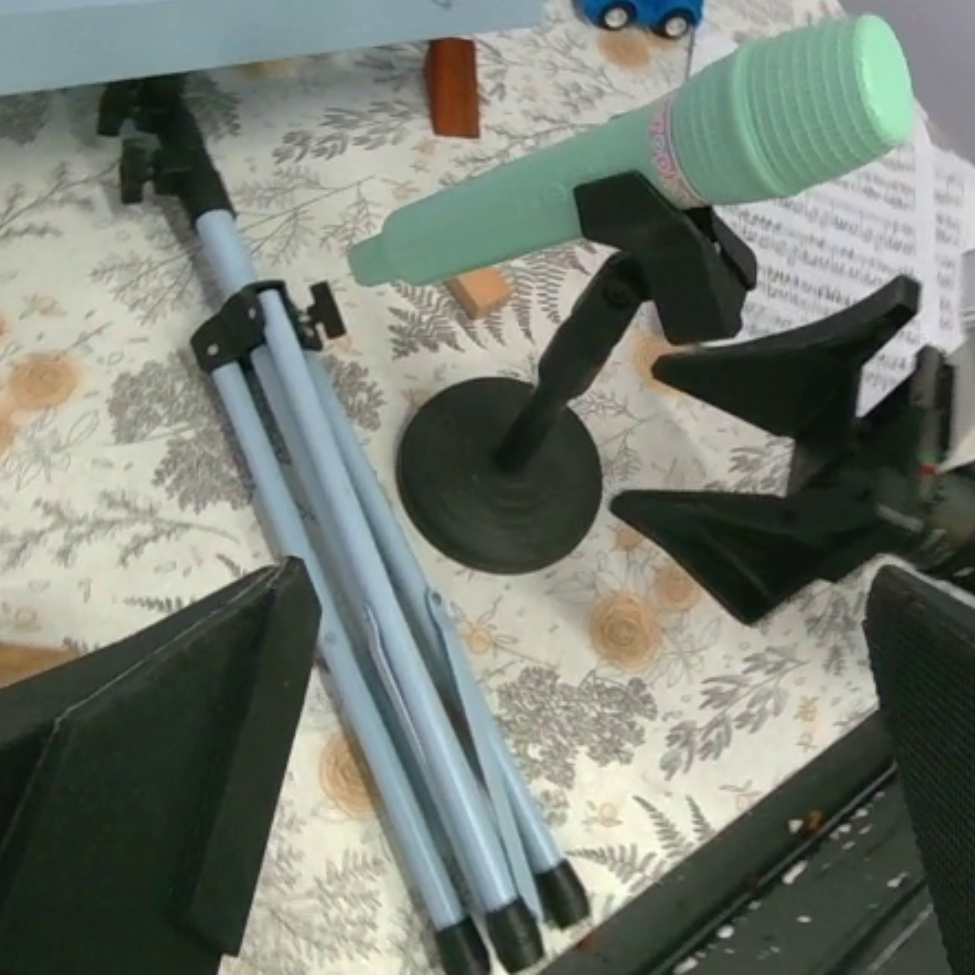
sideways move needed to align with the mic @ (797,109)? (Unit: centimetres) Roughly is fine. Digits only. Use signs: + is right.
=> 6
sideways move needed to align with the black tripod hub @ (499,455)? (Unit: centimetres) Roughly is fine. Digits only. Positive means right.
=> -5
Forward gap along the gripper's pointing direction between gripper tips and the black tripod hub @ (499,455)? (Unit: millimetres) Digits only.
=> 231
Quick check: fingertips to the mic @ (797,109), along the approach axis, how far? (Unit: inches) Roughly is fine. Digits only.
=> 6
